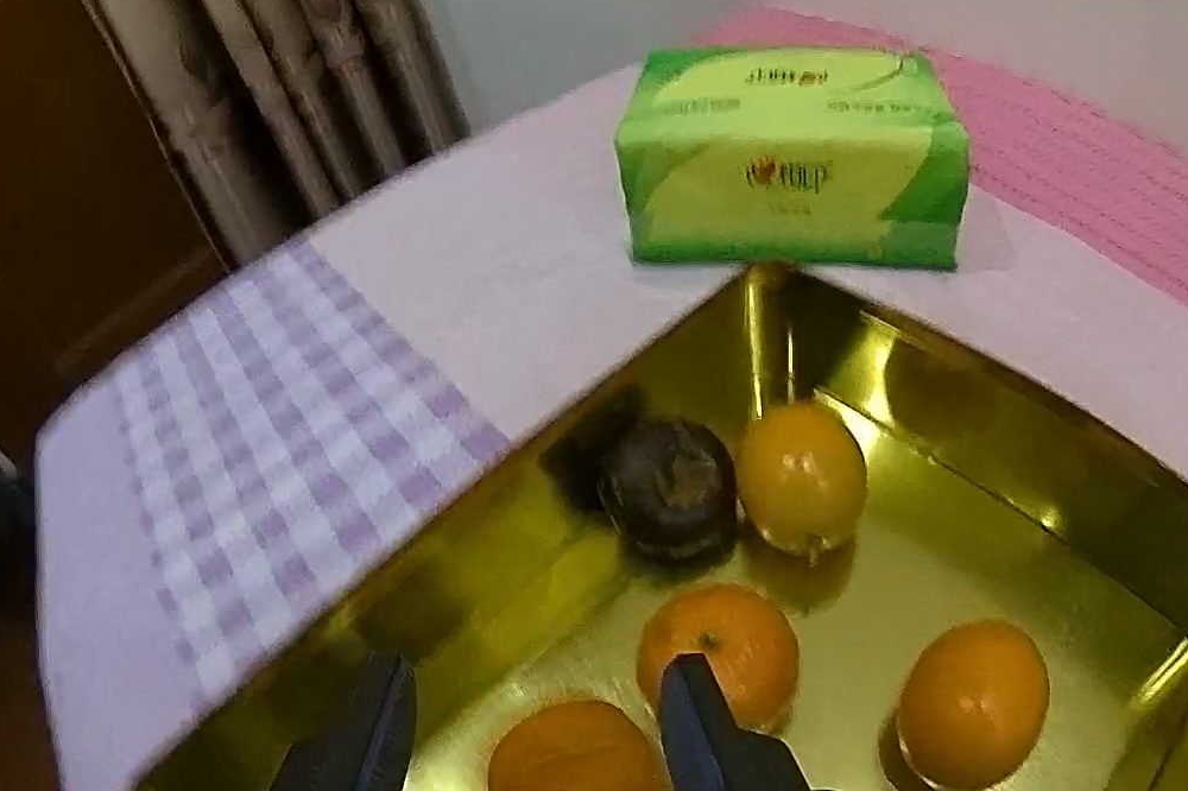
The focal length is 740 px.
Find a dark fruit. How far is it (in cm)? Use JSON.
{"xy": [667, 486], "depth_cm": 19.0}
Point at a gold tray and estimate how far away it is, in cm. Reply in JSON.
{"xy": [1010, 501], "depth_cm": 18.3}
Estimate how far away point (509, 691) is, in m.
0.197
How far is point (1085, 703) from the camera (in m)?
0.145
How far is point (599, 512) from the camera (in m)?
0.220
